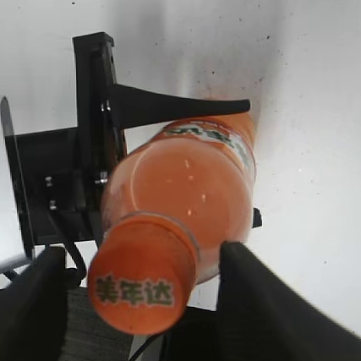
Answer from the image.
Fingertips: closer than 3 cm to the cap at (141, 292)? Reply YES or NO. YES
